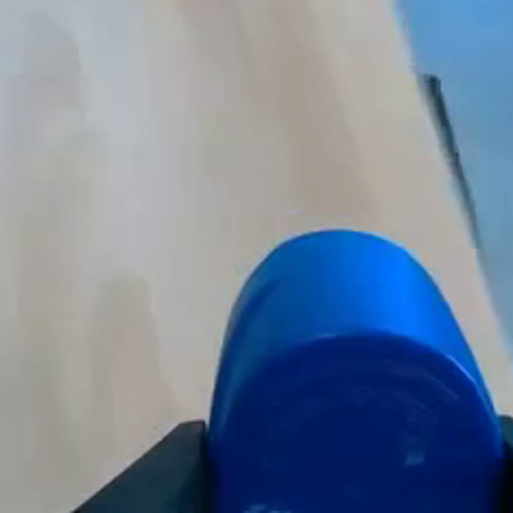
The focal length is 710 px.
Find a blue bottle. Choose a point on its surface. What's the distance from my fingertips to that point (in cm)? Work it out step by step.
Where the fingertips would meet: at (346, 449), depth ≈ 10.9 cm
Blue bottle: at (356, 444), depth ≈ 8.8 cm
Forward = object depth - fingertip depth = 8.8 - 10.9 = -2.1 cm
Right of the fingertips ≈ -0.1 cm
Down from the fingertips ≈ -0.4 cm
Straight-line distance = √(forward² + right² + down²) = √((-2.1)² + (-0.1)² + (-0.4)²) = 2.1 cm
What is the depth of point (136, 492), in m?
0.080
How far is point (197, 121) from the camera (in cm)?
24.1
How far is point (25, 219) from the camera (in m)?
0.228
